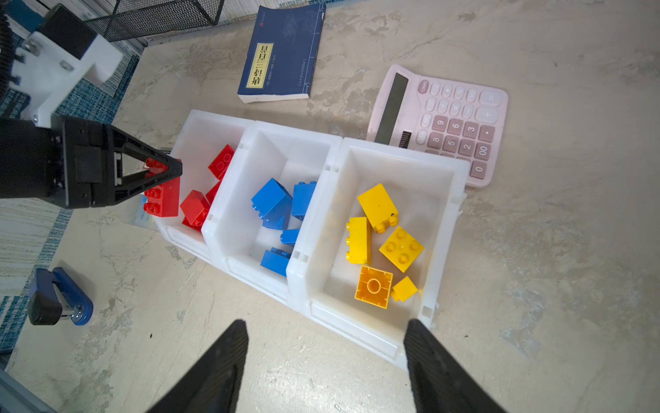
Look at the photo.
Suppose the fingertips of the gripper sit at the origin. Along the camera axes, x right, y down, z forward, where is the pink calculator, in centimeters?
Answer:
(13.2, -15.0, 18.8)
